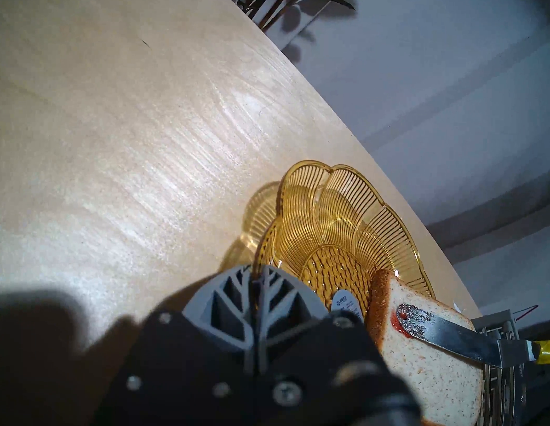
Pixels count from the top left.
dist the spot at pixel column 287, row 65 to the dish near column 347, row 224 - 219 millimeters
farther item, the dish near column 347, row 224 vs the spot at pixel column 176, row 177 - The dish near column 347, row 224
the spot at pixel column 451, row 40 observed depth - 1133 millimeters
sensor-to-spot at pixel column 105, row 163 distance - 107 millimeters
